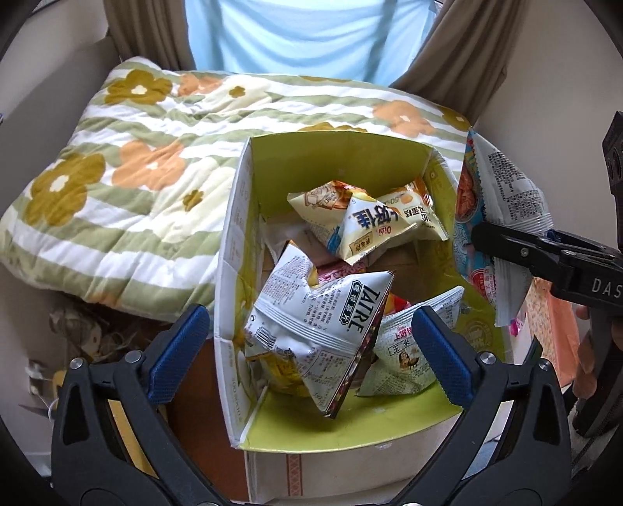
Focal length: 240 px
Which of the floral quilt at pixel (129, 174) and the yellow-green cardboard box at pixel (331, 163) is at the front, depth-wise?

I'd say the yellow-green cardboard box.

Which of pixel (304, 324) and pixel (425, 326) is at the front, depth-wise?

I'd say pixel (425, 326).

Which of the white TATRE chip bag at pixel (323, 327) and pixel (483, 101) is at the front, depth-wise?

I'd say the white TATRE chip bag at pixel (323, 327).

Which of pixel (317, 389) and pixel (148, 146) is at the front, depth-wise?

I'd say pixel (317, 389).

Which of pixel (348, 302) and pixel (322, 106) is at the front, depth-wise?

I'd say pixel (348, 302).

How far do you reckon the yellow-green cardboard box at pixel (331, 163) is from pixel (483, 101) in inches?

About 59.3 inches, straight-line.

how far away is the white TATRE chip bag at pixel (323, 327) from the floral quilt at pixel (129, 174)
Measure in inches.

That's roughly 29.5 inches.

